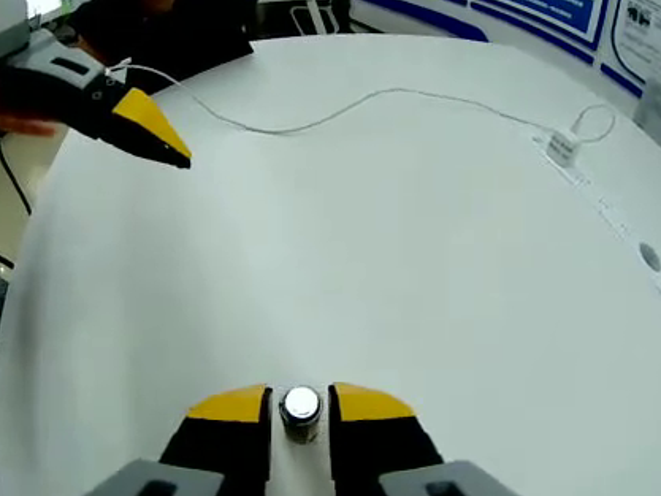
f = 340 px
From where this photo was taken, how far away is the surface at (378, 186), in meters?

around 0.274 m

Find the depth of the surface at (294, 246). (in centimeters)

around 22.7 cm

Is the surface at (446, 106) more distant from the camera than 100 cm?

no

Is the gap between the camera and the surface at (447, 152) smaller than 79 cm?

yes

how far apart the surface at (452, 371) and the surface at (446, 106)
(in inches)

around 13.7 in

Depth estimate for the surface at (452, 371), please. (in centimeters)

around 17.3 cm

